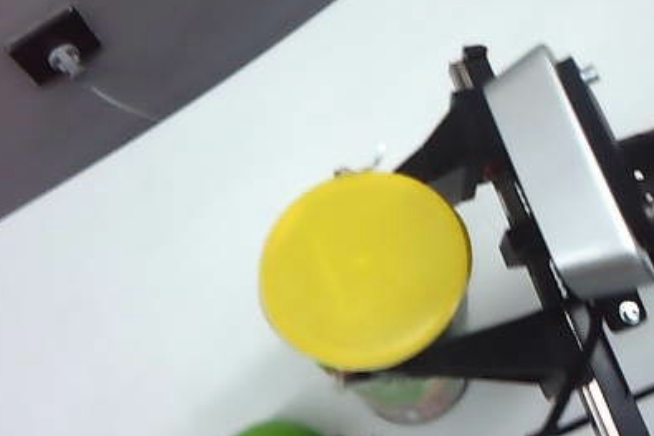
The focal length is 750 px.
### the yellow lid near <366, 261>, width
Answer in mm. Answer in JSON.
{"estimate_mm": 70}

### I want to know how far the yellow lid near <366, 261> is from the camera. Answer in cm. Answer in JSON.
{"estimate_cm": 26.0}

